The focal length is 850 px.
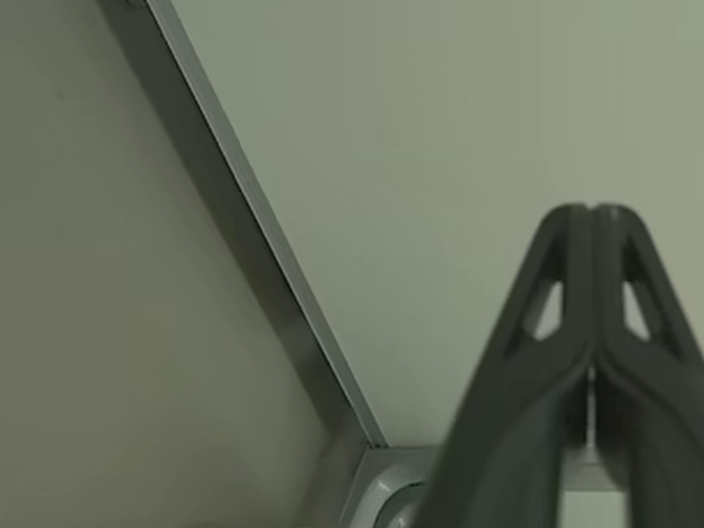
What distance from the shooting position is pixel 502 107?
0.65 metres

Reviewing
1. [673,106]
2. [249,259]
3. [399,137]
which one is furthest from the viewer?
[249,259]

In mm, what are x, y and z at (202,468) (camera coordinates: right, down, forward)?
(-128, 183, 832)

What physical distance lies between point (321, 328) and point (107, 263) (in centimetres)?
22.6

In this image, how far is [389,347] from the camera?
87.7 centimetres

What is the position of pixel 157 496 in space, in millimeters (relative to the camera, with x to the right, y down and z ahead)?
(-155, 193, 781)

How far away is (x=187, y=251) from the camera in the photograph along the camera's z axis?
0.83 m

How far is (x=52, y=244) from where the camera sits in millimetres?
695

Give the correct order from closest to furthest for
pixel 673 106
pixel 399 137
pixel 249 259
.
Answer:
1. pixel 673 106
2. pixel 399 137
3. pixel 249 259

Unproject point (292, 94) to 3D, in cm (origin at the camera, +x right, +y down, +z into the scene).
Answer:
(-4.6, -14.0, 71.0)

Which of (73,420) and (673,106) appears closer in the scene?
(673,106)

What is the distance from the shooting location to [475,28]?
24.19 inches

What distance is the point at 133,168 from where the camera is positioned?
0.77 m

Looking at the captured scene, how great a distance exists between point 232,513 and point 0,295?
32.5 centimetres

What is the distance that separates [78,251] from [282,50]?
22.1 centimetres

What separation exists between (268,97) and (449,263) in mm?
216

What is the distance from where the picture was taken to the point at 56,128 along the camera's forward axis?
700 mm

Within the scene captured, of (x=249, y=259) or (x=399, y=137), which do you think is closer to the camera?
(x=399, y=137)

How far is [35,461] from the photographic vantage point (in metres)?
0.68

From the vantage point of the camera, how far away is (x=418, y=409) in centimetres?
92.5

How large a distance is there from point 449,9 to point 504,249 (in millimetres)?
229

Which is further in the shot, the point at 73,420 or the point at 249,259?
the point at 249,259

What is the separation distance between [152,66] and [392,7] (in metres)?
0.26
